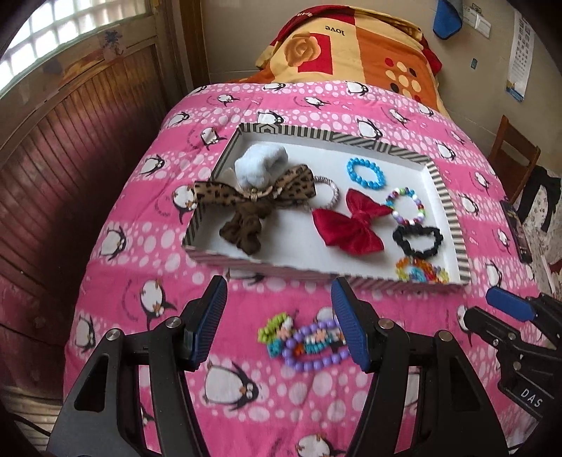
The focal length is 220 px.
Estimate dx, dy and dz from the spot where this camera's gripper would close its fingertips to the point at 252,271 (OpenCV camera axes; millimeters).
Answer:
(-26, 6, 85)

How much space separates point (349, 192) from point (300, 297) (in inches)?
5.97

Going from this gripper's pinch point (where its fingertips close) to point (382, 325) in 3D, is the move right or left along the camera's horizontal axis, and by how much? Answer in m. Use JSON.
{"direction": "right", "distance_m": 0.042}

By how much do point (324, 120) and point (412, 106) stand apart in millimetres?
261

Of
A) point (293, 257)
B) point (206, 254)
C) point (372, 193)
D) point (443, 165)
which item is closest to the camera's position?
point (206, 254)

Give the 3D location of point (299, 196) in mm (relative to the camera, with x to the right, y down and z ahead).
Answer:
(25, -40, 256)

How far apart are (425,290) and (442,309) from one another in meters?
0.043

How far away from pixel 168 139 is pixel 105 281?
266mm

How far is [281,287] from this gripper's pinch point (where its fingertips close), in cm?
9.0

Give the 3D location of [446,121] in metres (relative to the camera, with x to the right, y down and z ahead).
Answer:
(0.456, -0.294, 0.398)

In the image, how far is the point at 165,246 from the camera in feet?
0.778

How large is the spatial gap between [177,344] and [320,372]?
159mm

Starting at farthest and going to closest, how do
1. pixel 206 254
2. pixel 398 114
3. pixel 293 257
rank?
pixel 398 114
pixel 293 257
pixel 206 254

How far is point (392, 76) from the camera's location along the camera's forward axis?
416 millimetres

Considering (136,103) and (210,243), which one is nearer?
(210,243)

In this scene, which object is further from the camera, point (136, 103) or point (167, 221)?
point (136, 103)

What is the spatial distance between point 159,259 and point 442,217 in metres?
0.391

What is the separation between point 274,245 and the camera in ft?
0.793

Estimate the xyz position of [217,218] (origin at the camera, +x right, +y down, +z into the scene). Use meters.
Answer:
(-0.073, -0.015, 0.253)

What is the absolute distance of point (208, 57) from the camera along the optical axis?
1.913ft

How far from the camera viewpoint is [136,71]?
1.123 ft

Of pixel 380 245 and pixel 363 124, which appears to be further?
pixel 363 124

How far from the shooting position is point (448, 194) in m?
0.247

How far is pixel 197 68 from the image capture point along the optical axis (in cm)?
56.8

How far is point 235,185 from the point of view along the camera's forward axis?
0.930ft

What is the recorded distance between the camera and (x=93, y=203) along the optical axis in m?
0.331

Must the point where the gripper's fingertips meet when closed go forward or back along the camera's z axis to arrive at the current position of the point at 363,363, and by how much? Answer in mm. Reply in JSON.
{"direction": "back", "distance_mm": 67}
